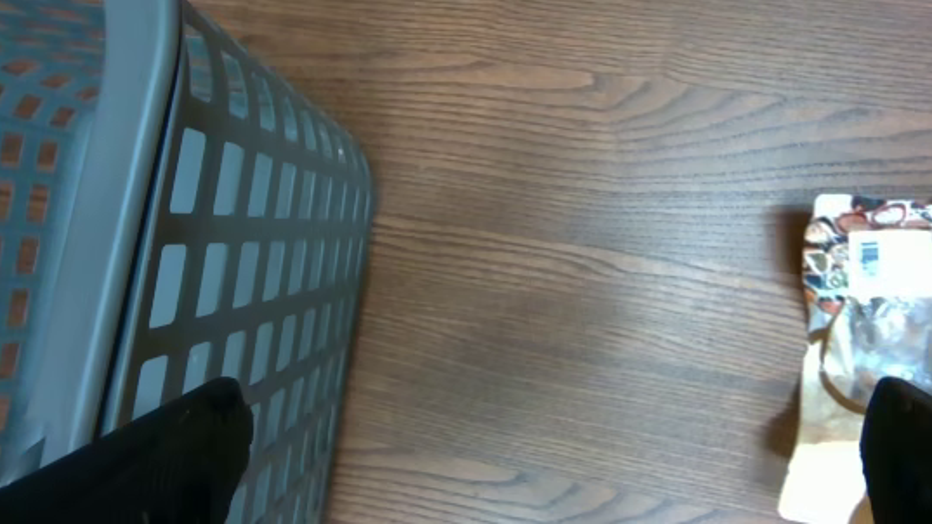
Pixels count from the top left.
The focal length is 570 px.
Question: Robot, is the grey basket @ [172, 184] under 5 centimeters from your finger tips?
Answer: No.

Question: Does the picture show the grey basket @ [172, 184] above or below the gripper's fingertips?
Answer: Above.

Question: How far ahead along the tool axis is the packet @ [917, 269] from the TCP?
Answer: 225 millimeters.

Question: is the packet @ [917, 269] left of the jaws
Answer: No.

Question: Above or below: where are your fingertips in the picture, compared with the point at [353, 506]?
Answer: Above.

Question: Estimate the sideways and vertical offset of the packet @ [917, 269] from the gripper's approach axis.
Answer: Right 241 millimeters, down 111 millimeters.

